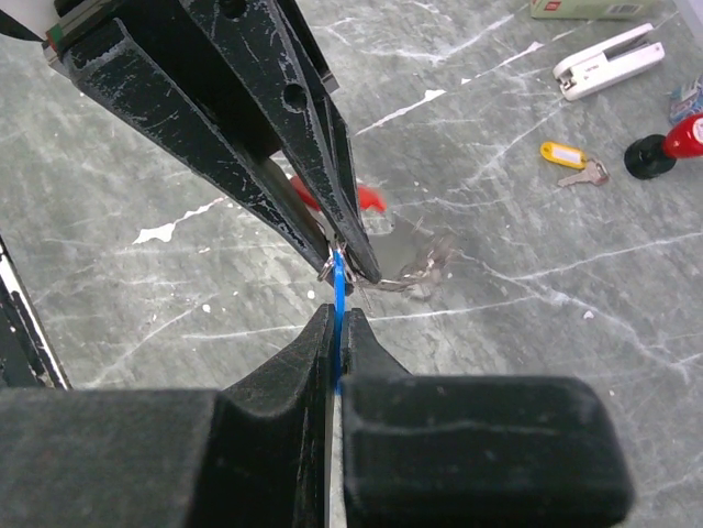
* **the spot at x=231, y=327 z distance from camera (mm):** 389
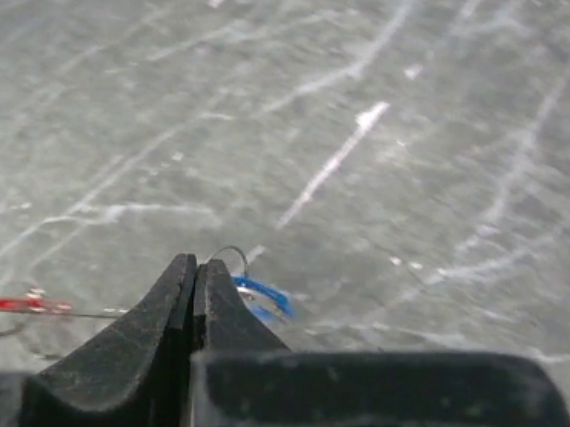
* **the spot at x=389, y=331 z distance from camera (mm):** 315
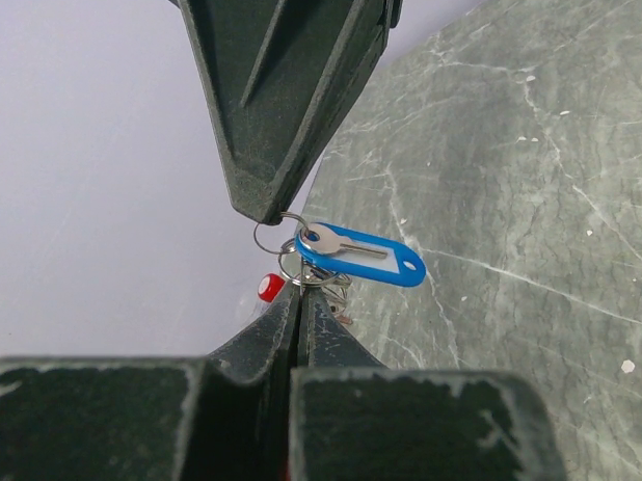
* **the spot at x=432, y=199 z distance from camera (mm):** 446
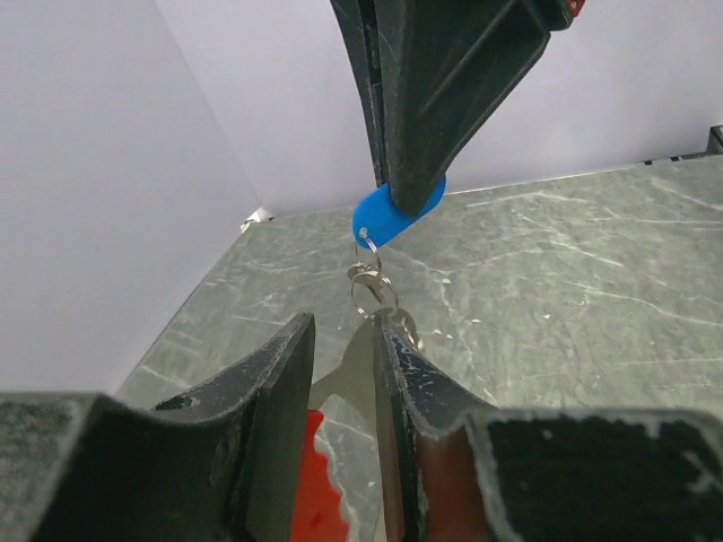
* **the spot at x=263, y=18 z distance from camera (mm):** 621
